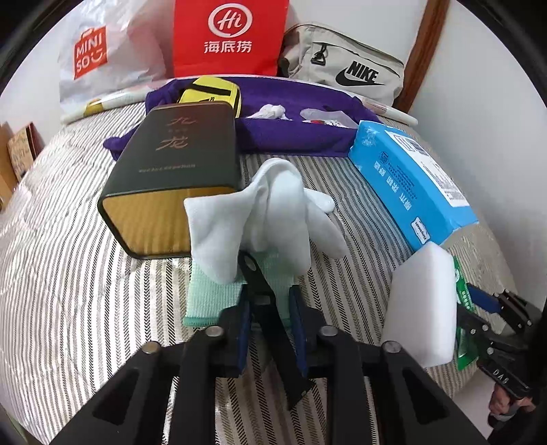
So how far away from us is the grey pouch in this picture (cm)? Number only.
33.9
Can you tell me which is farther away, pixel [383, 137] or the dark tin box?
pixel [383, 137]
